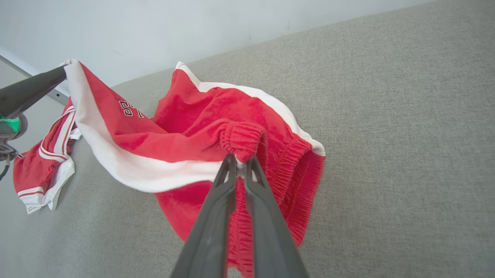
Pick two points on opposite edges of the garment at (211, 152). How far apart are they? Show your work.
Actual size ≈ 20.0 cm
Edge pixels: (91, 147), (324, 158)
Apparent size = √((324 − 91)² + (158 − 147)²) = 233 px
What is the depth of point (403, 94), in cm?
17.6
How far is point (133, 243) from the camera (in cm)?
21.8
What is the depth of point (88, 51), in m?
0.65
